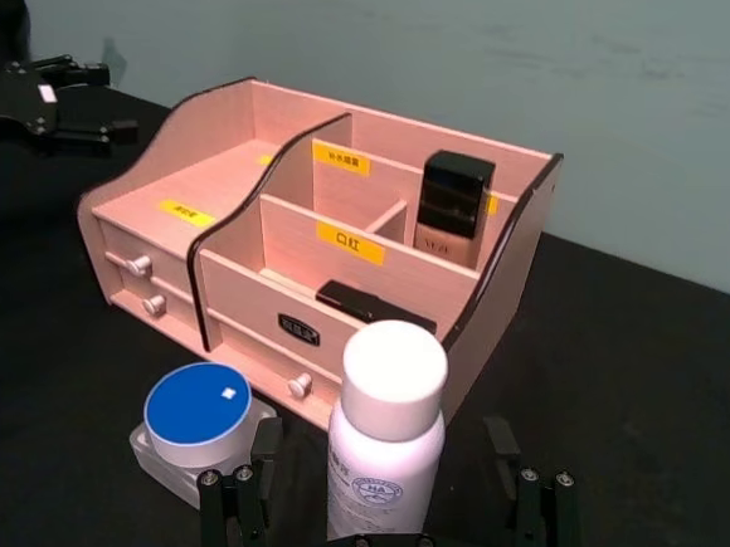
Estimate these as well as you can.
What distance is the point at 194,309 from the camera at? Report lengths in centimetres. 34.6 cm.
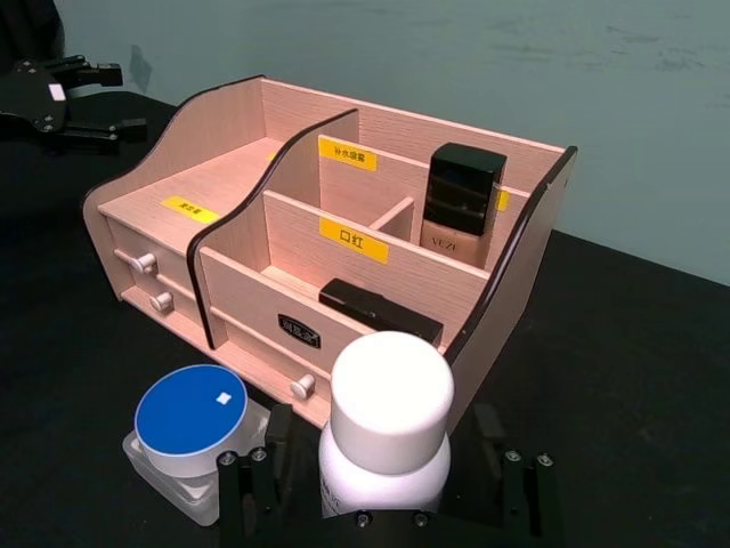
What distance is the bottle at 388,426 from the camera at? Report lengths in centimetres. 11.8 cm.
